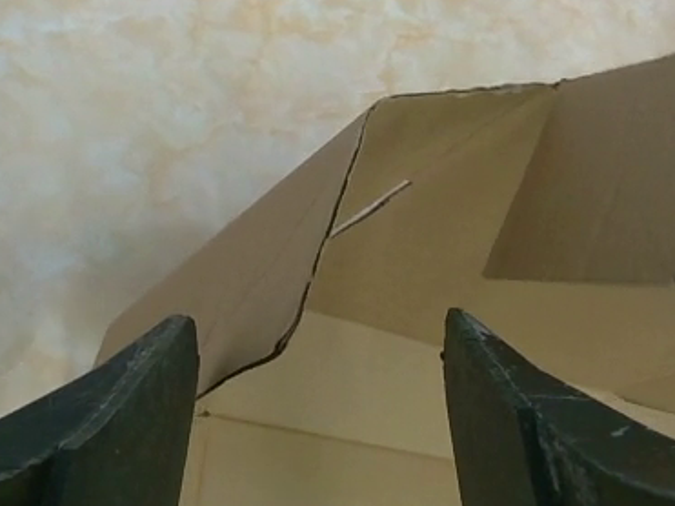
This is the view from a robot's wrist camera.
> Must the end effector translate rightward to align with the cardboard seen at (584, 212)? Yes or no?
yes
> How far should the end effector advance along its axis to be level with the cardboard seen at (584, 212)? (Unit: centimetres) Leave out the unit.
3.0
